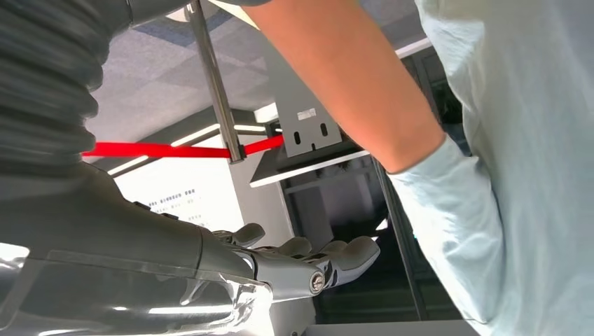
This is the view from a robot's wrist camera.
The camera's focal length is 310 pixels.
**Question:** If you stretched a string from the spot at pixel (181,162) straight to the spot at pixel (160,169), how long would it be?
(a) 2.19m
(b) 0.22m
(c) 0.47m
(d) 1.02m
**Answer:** b

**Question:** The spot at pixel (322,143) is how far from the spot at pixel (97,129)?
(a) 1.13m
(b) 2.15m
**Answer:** b

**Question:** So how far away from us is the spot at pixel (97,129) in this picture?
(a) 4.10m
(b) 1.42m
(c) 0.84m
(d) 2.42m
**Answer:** d

